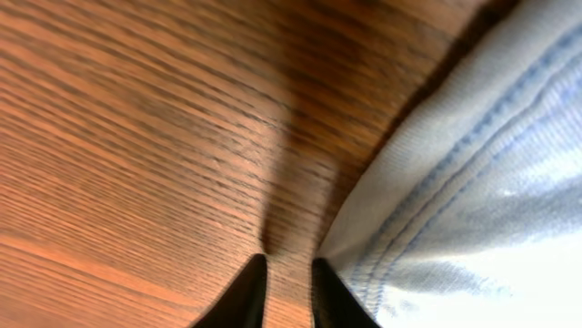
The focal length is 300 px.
Input: Vertically, in the gripper's view, how far is the grey garment located at <451, 247> from the jaws' center line?
Output: up: 1.7 centimeters
Input: What's the lateral misalignment of the grey garment located at <451, 247> relative to the jaws?
Output: right: 4.4 centimeters
Input: camera to the grey garment located at <451, 247> distance pls
Output: 7.9 centimeters
